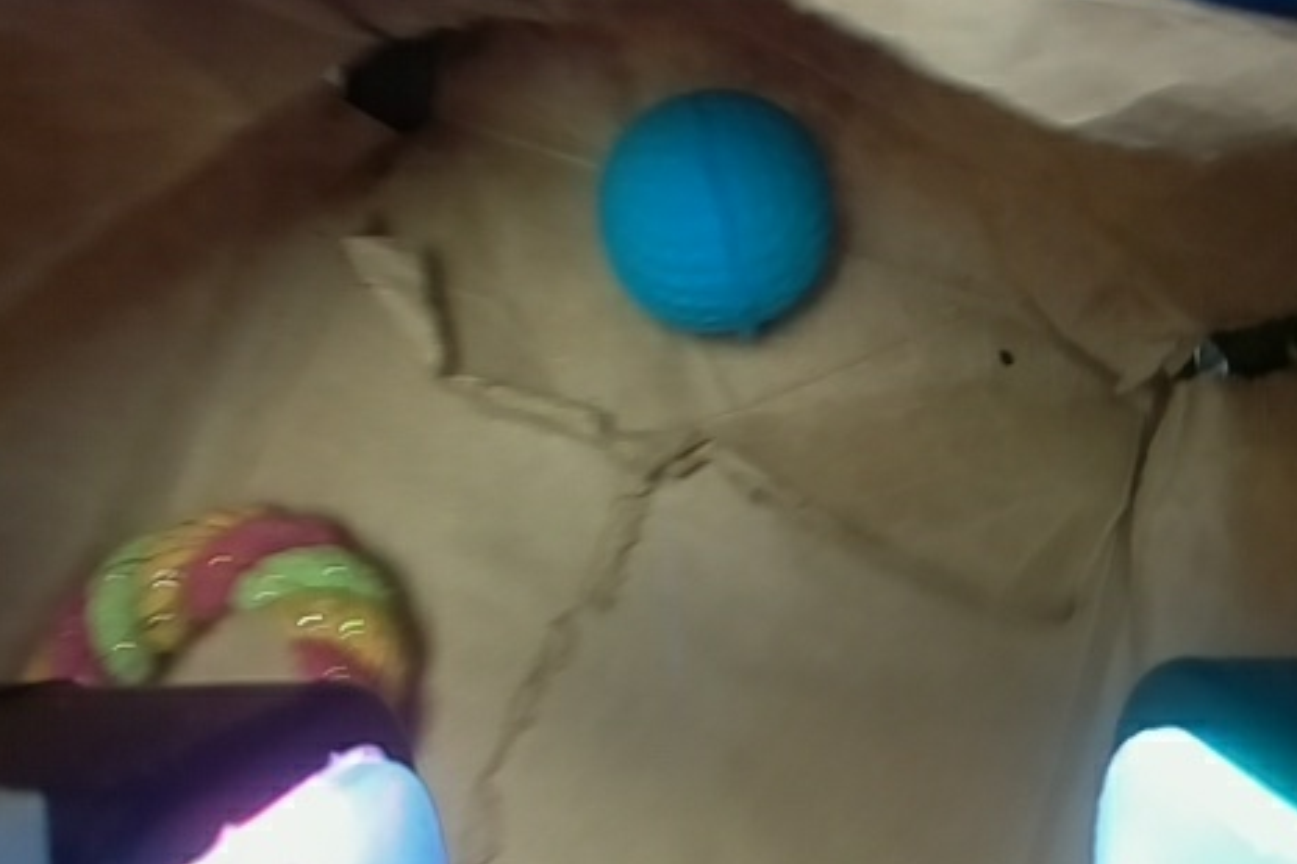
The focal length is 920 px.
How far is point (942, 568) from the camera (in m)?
0.162
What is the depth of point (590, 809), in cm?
15.1
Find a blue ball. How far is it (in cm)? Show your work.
Location: (715, 209)
Edge pixels: (716, 90), (716, 334)
Size in the image = 334 - 90 = 244 px
True size: about 3.9 cm
Depth = focal length * true size / size in the image = 920 * 3.9 / 244 = 14.7 cm
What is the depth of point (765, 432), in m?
0.165
